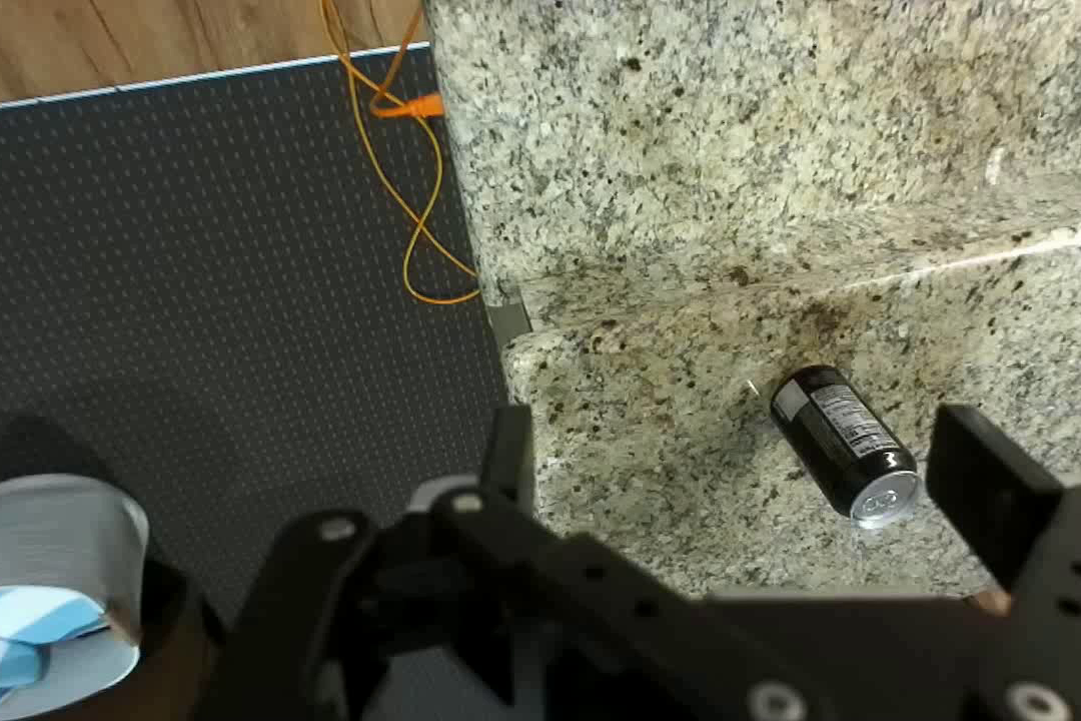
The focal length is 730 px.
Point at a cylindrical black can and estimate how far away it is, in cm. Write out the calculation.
Pixel: (859, 462)
Edge pixels: (786, 381), (900, 513)
Apparent size = sqrt((900 - 786)^2 + (513 - 381)^2) = 174 px
Actual size ≈ 12.5 cm
Depth = focal length * actual size / apparent size = 730 * 12.5 / 174 = 52.4 cm
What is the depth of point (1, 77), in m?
1.097
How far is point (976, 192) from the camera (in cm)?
66.4
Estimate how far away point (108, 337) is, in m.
1.369
